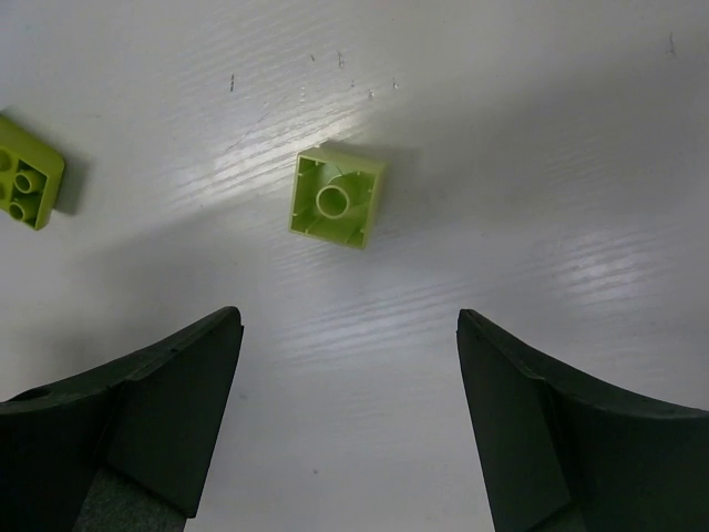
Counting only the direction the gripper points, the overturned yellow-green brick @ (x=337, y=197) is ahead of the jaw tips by 4.6 cm.
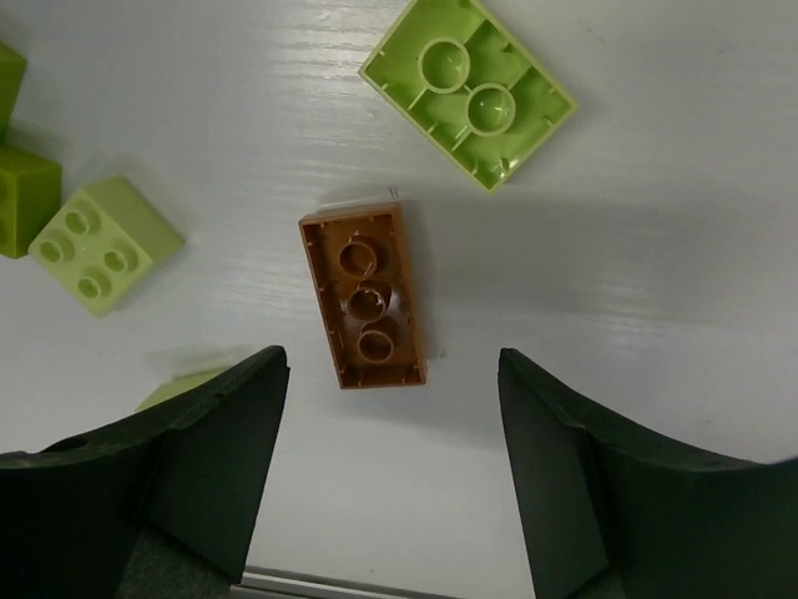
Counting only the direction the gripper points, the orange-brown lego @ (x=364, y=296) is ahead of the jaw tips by 2.7 cm.
